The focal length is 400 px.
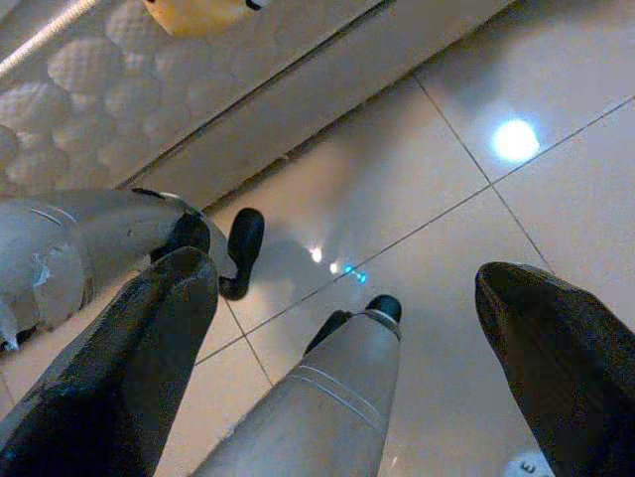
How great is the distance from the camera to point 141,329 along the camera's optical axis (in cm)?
6.7

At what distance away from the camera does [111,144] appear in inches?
17.85

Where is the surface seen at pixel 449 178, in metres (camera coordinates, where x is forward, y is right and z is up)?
(0.716, 0.242, 0.100)

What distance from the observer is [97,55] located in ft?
1.141

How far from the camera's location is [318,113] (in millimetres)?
654

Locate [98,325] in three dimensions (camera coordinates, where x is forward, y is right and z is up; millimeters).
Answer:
(68, -37, -15)

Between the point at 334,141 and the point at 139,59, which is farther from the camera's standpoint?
the point at 334,141

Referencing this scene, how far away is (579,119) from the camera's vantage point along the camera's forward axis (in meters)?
0.692

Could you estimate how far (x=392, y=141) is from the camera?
28.84 inches

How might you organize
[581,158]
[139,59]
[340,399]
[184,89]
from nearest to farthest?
[340,399] < [139,59] < [184,89] < [581,158]

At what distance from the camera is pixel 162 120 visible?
0.464m

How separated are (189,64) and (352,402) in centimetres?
36.2

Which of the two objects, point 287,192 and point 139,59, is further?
point 287,192

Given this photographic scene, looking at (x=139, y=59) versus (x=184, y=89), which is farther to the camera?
(x=184, y=89)

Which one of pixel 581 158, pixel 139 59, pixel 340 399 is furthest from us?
pixel 581 158

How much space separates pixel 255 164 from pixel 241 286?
8.98 inches

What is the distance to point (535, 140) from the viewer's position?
699 millimetres

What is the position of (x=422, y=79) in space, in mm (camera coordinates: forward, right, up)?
(729, 196, 281)

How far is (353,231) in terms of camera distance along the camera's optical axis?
2.417ft

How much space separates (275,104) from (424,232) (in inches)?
13.59

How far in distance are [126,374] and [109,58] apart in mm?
377

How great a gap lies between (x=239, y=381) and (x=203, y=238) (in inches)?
15.58

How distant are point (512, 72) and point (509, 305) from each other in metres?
0.761
